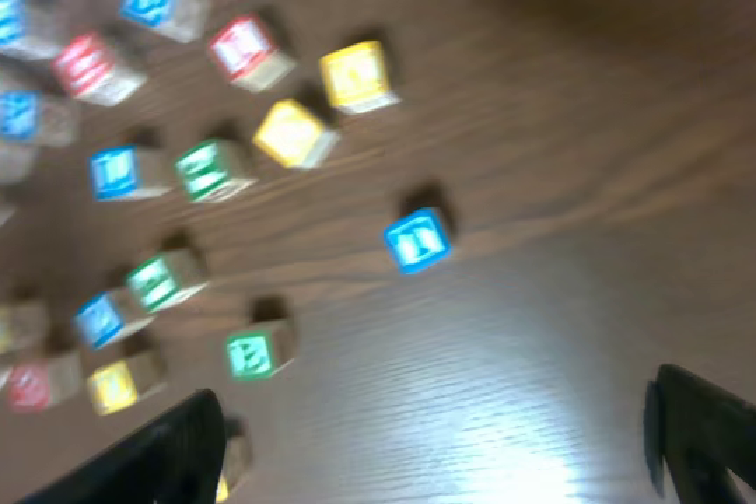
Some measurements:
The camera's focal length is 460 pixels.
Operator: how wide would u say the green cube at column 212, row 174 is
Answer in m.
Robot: Approximately 0.040 m.
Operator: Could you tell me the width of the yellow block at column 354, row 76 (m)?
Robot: 0.036 m or so.
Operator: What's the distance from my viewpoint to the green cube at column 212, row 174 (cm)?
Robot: That's 28.6 cm.
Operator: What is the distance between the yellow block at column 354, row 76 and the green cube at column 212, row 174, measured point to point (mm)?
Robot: Straight line: 110 mm.
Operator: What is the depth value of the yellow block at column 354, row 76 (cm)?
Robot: That's 26.3 cm.
